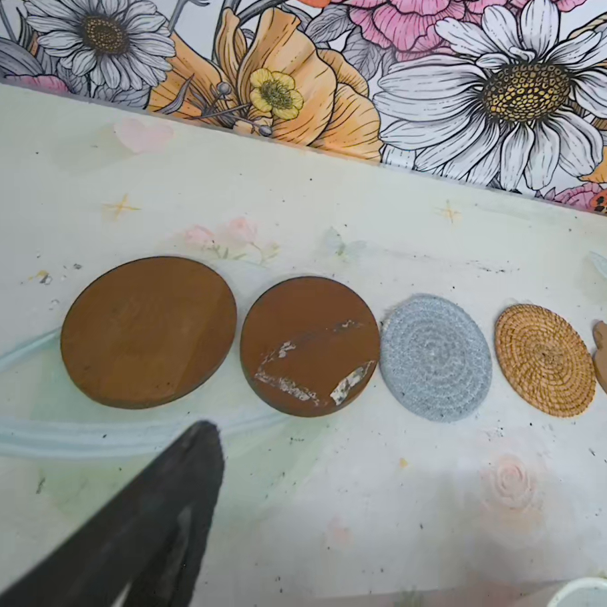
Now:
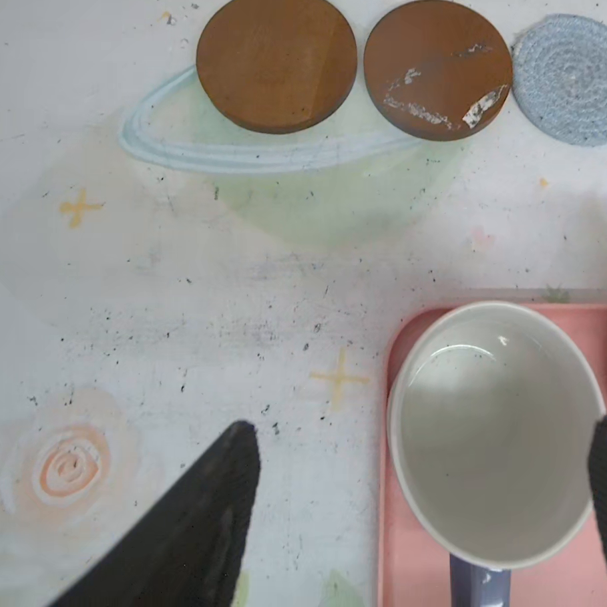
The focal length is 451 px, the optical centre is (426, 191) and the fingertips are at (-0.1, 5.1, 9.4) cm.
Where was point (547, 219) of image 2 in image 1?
[405, 505]
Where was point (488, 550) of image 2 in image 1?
out of view
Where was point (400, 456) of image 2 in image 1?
out of view
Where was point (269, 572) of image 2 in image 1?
out of view
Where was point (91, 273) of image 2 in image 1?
out of view
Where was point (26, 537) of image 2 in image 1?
out of view
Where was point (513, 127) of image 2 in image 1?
[377, 402]
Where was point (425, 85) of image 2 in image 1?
[298, 359]
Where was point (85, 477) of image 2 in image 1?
out of view
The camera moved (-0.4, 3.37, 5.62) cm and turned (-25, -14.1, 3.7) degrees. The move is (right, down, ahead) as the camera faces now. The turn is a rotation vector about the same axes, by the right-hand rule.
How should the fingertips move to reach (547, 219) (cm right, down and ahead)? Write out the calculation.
Same point in image 1: (405, 505)
Lens distortion: small, but non-square pixels can throw off triangulation
Depth by eye ≈ 30.5 cm
Right of the camera ≈ 8.2 cm
Down from the camera ≈ 1.7 cm
Offset = (right, down, depth) − fingertips = (8.2, 1.7, 30.5) − (-0.1, 5.1, 9.4) = (8.3, -3.4, 21.1) cm
Between the fingers? no
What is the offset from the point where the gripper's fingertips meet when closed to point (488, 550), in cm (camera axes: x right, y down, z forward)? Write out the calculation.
Same point in image 1: out of view, so can't triangulate
Depth by eye ≈ 16.1 cm
Right of the camera ≈ 2.2 cm
Down from the camera ≈ 12.0 cm
Offset = (right, down, depth) − fingertips = (2.2, 12.0, 16.1) − (-0.1, 5.1, 9.4) = (2.3, 6.9, 6.7) cm
Between the fingers? no
